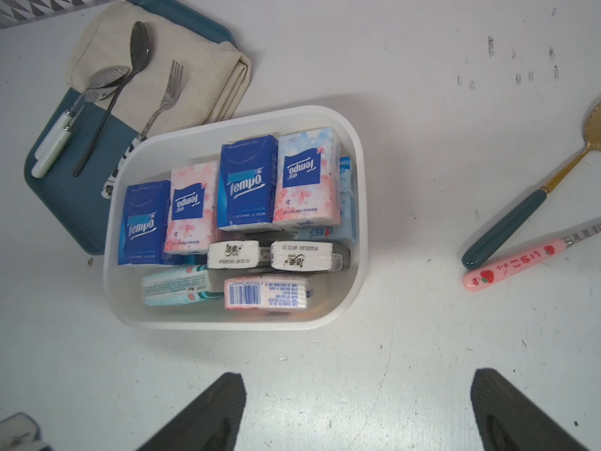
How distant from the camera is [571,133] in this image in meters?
0.193

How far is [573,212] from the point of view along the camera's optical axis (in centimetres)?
18.2

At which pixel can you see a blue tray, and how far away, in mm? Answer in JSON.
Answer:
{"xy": [68, 203], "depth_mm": 388}

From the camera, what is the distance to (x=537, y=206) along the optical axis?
187 millimetres

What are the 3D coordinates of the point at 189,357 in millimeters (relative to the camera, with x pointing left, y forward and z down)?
(114, 283, 132)

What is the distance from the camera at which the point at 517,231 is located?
19.6 centimetres

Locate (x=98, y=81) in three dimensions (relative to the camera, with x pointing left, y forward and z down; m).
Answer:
(0.261, 0.380, -0.176)

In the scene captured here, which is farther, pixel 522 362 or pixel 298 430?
pixel 298 430

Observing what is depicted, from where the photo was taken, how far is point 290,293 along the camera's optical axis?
198mm

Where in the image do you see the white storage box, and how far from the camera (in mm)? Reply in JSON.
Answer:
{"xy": [360, 164], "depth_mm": 186}

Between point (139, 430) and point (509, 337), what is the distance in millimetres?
376

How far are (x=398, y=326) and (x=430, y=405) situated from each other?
6.3 centimetres

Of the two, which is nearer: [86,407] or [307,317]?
[307,317]

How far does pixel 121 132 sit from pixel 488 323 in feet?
1.552

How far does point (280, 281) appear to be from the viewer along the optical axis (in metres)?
0.201

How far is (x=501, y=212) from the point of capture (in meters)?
0.202

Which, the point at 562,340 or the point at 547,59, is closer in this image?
the point at 562,340

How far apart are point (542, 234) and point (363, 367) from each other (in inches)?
7.50

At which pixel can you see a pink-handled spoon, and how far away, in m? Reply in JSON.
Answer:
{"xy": [517, 265], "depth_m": 0.182}

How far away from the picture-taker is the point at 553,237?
185 millimetres
